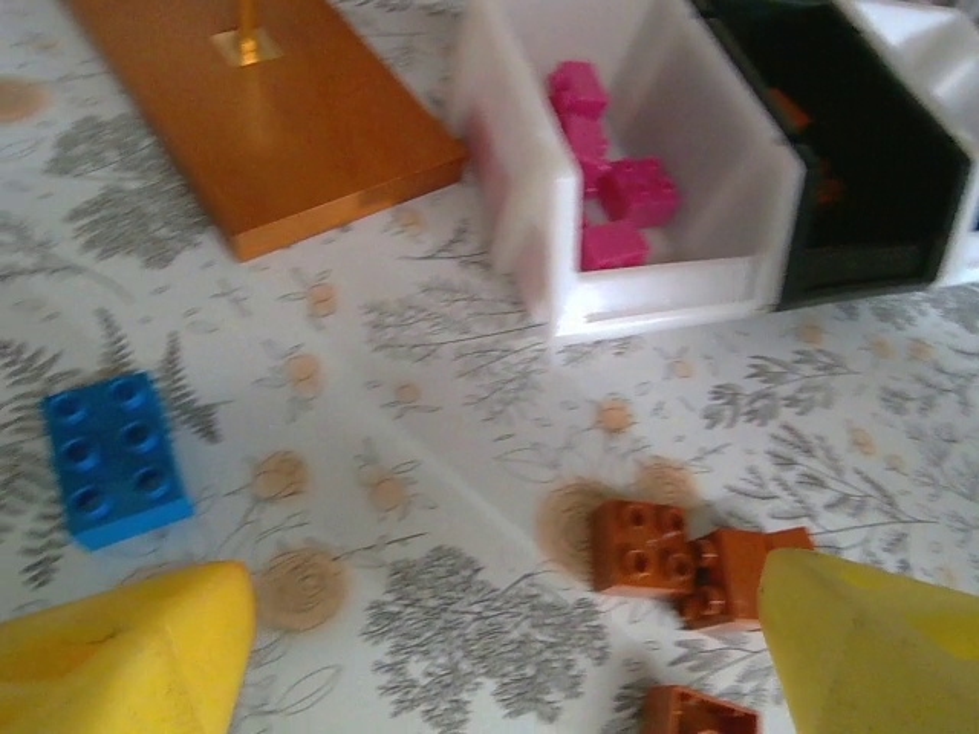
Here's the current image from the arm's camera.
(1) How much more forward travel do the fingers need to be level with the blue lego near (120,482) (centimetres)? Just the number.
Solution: 7.7
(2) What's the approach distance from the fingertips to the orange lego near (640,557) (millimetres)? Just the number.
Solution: 91
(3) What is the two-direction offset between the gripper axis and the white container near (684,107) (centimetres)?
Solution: 9.4 right, then 5.9 up
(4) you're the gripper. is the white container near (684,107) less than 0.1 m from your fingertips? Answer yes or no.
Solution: no
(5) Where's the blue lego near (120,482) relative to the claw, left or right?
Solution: left
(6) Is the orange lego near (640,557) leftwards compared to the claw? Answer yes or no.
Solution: no
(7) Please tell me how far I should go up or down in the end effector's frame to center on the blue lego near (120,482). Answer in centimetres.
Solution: 3.8 down
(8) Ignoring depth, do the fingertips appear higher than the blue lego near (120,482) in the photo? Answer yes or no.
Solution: no
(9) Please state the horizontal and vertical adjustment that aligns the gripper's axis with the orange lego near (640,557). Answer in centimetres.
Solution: 4.9 right, then 8.1 down
